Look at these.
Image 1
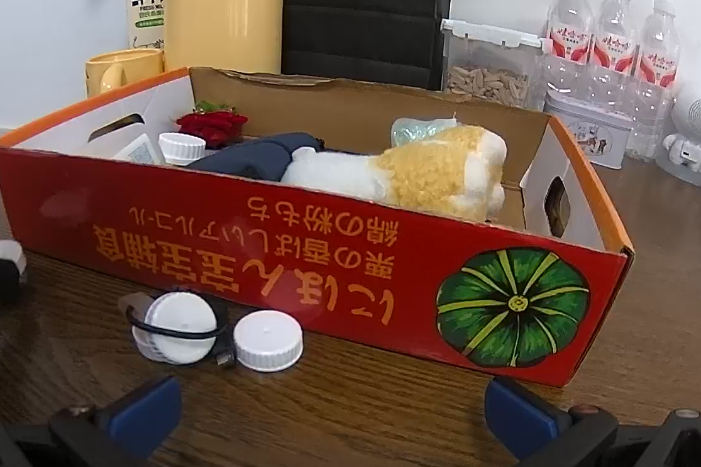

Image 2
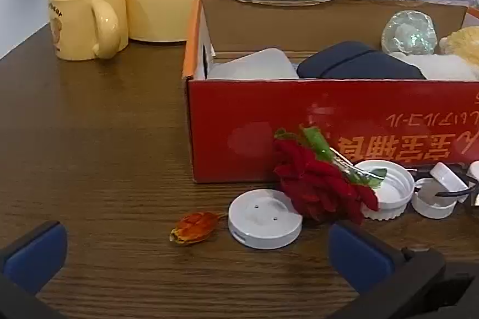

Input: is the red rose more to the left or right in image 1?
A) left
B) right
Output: A
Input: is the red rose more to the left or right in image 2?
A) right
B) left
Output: A
